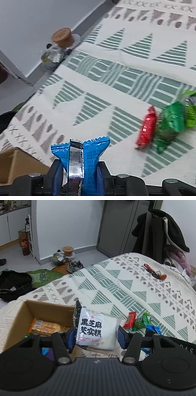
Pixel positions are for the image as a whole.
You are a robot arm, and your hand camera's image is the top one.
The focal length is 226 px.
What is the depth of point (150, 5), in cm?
48.5
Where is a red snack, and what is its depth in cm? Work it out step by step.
Position in the image: (146, 127)
Endpoints: (141, 148), (155, 107)
Size in pixels = sqrt((155 - 141)^2 + (148 - 107)^2) = 43 px
Real size ≈ 6.0 cm
Distance from the camera = focal length * real size / size in pixels = 226 * 6.0 / 43 = 31.5 cm
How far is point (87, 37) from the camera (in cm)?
54.3
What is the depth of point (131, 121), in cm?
33.6
